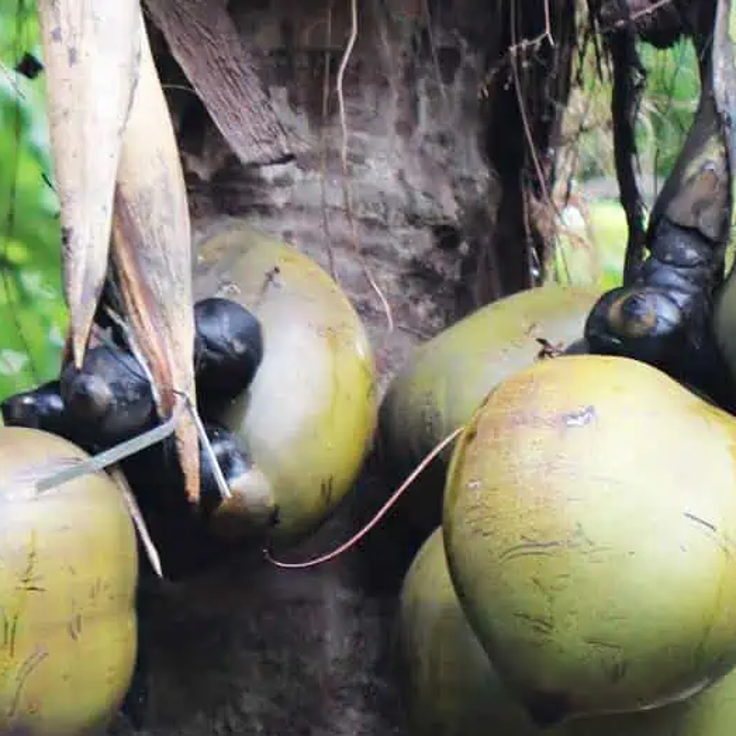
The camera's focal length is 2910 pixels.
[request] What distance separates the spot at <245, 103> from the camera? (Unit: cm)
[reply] approximately 275.7 cm
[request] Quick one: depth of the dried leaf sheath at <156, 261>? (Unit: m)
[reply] approximately 2.470 m
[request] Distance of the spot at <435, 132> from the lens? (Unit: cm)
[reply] approximately 292.8 cm
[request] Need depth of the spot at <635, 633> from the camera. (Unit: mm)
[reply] approximately 2288 mm
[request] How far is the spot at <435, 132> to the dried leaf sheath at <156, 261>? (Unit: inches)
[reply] approximately 21.4 in
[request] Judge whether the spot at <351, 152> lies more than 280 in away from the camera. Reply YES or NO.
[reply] NO
